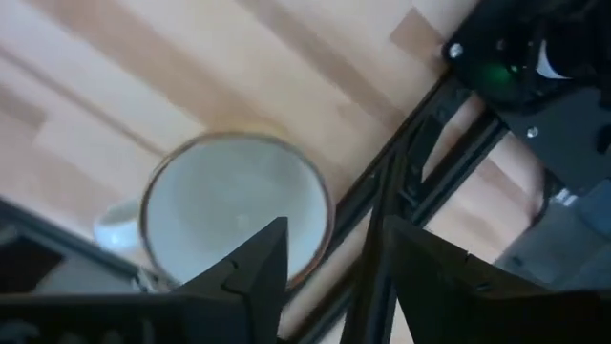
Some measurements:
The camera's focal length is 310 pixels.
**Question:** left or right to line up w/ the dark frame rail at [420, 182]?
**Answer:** right

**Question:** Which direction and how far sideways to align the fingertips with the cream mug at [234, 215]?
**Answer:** 46 mm left

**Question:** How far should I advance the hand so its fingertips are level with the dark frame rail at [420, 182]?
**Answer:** 119 mm

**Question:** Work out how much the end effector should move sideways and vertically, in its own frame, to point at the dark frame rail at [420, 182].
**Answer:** 74 mm right, 31 mm down

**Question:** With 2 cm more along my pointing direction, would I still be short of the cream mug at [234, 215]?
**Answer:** yep

